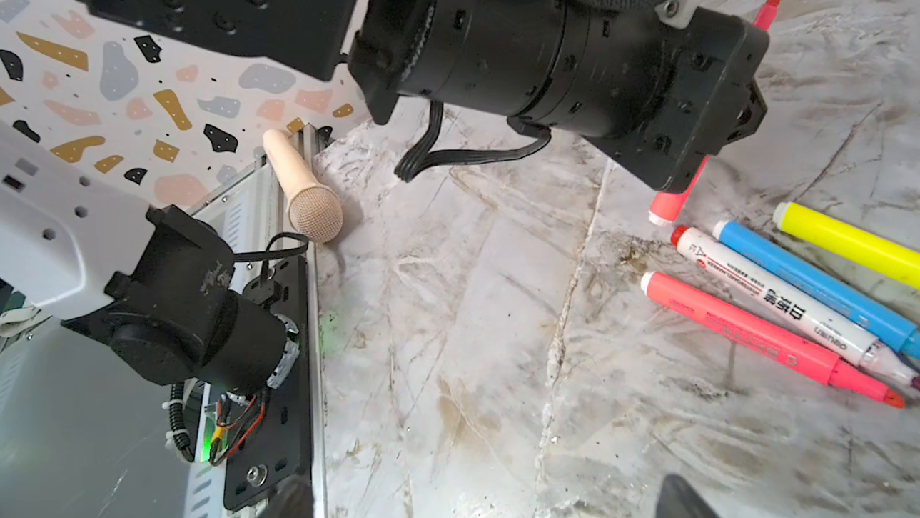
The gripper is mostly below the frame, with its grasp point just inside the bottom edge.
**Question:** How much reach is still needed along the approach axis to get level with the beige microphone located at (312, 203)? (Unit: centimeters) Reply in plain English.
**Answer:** The remaining forward travel before the fingers are even with the beige microphone located at (312, 203) is 33.6 cm.

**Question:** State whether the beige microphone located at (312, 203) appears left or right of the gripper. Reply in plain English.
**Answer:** To grasp the beige microphone located at (312, 203), the jaws have to slide left.

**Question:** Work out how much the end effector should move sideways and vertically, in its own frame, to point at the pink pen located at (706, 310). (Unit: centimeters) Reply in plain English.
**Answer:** To center the pink pen located at (706, 310) on the tool axis, the gripper moves 11.6 cm to the right and 6.2 cm down.

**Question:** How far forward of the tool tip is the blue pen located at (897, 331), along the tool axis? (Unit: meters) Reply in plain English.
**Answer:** Along the gripper's pointing direction, the blue pen located at (897, 331) lies ahead of the fingertips by 0.110 m.

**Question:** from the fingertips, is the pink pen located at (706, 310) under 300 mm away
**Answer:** yep

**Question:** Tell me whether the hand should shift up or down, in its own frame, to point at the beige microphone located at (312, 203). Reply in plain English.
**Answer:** For pointing at the beige microphone located at (312, 203), the required vertical shift in the end effector's frame is down.

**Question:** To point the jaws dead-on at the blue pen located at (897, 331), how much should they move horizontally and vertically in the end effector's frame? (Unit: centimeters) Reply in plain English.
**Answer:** Aligning the claw with the blue pen located at (897, 331) in the tool frame takes 18.1 cm to the right and 4.5 cm down.

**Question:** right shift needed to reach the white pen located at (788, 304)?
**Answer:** yep

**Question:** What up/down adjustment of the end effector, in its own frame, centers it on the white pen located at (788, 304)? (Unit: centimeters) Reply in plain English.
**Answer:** The TCP, moving up or down in gripper coordinates to center on the white pen located at (788, 304), needs to go 4.9 cm down.

